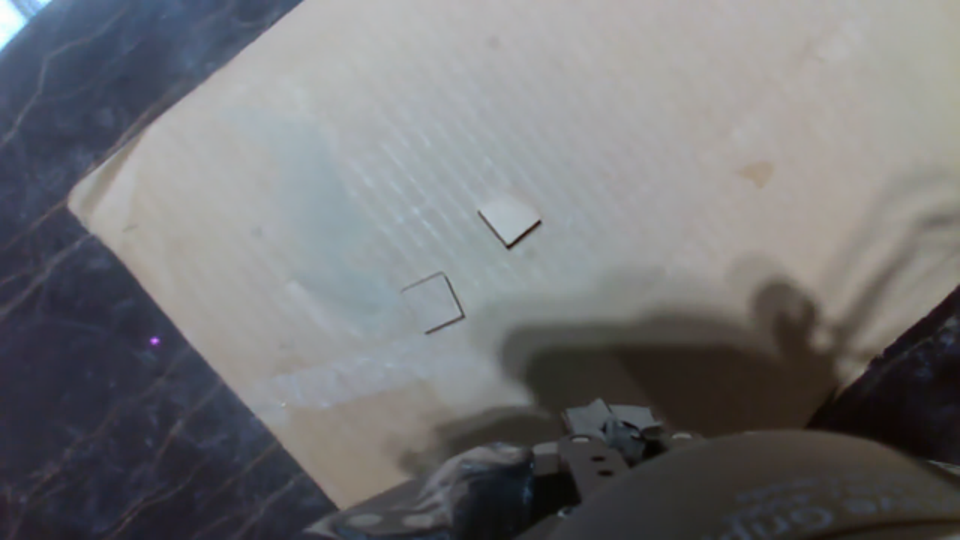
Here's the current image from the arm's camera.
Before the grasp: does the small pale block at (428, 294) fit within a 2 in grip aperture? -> Yes.
